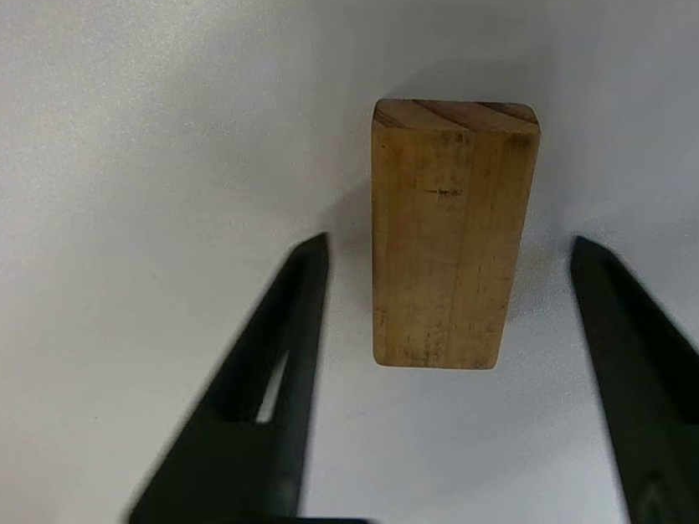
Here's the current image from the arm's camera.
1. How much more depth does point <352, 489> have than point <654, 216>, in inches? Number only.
2.8
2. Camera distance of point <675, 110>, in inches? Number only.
4.9
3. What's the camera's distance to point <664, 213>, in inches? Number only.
5.4
